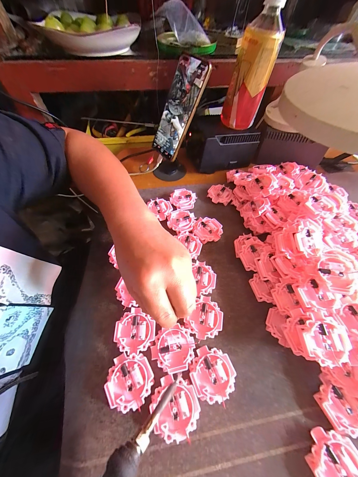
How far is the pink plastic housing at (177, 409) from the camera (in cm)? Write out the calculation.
Opposite edges: (170, 375), (170, 443)
Physical span ≈ 7.8 cm
Span in the image = 443 − 375 = 68 px
Focal length ≈ 170 px
Distance = focal length × physical span ÷ span in the image = 170 × 7.8 ÷ 68 = 19.5 cm
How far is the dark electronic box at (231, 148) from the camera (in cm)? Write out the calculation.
Opposite edges: (197, 132), (260, 132)
Physical span ≈ 15.5 cm
Span in the image = 260 − 197 = 63 px
Distance = focal length × physical span ÷ span in the image = 170 × 15.5 ÷ 63 = 41.8 cm
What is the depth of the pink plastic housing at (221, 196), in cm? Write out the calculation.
Opposite edges: (207, 195), (232, 195)
Physical span ≈ 5.7 cm
Span in the image = 232 − 207 = 25 px
Distance = focal length × physical span ÷ span in the image = 170 × 5.7 ÷ 25 = 38.8 cm
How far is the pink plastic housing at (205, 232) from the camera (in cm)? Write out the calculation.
Opposite edges: (192, 230), (222, 230)
Physical span ≈ 5.8 cm
Span in the image = 222 − 192 = 30 px
Distance = focal length × physical span ÷ span in the image = 170 × 5.8 ÷ 30 = 32.9 cm
